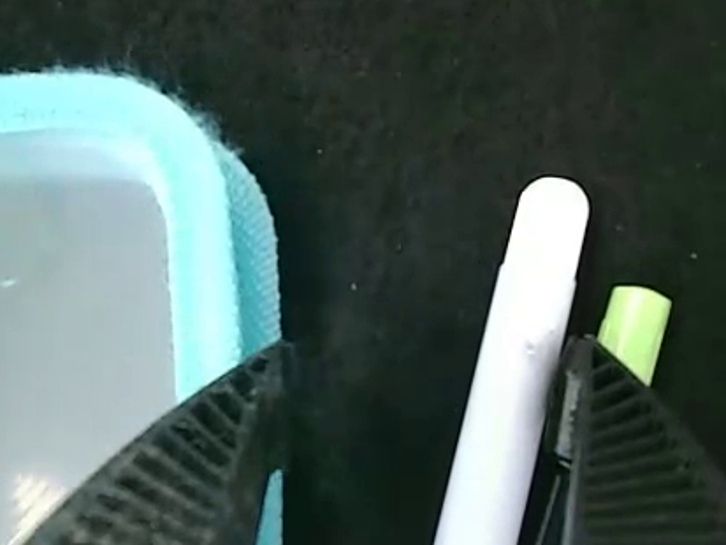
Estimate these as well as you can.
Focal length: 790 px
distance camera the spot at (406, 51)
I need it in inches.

From the lens, the spot at (406, 51) is about 5.9 inches away.

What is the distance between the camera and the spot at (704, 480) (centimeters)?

The distance from the camera to the spot at (704, 480) is 9.9 centimeters.

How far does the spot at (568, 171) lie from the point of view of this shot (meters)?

The distance between the lens and the spot at (568, 171) is 0.144 meters.

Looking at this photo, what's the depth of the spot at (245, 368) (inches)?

The spot at (245, 368) has a depth from the camera of 5.0 inches.

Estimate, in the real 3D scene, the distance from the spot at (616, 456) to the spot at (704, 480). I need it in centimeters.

The distance separating the spot at (616, 456) and the spot at (704, 480) is roughly 1.1 centimeters.

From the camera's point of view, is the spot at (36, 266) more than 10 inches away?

Nope.

